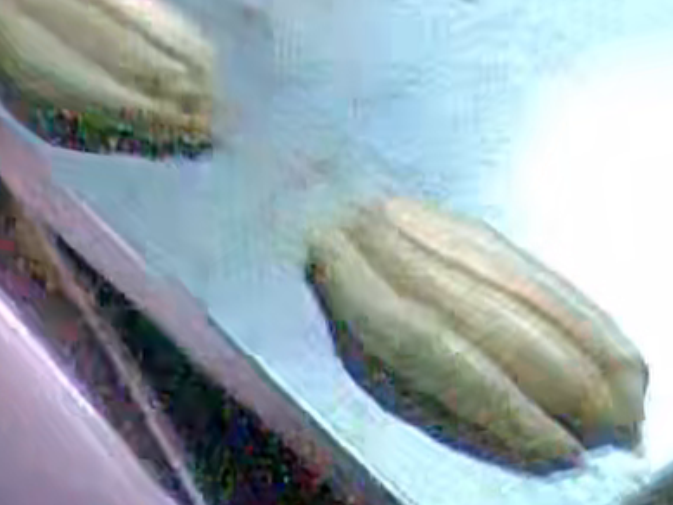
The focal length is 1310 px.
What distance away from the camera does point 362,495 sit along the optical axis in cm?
45.1

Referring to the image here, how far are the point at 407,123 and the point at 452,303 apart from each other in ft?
0.491

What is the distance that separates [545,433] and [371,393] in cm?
6.4

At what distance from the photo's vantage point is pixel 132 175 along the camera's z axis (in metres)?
0.538

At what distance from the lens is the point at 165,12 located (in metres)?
0.561

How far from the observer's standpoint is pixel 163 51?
1.796 feet

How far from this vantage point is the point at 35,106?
556mm

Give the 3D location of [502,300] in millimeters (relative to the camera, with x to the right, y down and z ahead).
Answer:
(59, 17, 466)

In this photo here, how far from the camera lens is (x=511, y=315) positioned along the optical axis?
463mm

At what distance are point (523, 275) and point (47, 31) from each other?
9.17 inches

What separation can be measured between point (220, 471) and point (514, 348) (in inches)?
4.66

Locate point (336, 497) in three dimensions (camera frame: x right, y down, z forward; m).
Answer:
(0.000, 0.085, 0.455)

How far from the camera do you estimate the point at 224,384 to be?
1.500 ft

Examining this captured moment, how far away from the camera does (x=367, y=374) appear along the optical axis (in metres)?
0.469

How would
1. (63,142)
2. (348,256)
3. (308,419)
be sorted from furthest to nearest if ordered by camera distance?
(63,142) → (348,256) → (308,419)

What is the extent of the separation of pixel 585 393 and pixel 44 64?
0.873 ft

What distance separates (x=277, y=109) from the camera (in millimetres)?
583

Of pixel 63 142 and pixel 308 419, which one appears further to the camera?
pixel 63 142

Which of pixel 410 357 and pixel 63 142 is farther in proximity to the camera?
pixel 63 142

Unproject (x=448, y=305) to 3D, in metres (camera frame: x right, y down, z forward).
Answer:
(0.040, 0.019, 0.469)

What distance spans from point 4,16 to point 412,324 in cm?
22.8

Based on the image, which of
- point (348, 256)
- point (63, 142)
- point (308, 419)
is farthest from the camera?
point (63, 142)

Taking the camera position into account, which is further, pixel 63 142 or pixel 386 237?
pixel 63 142
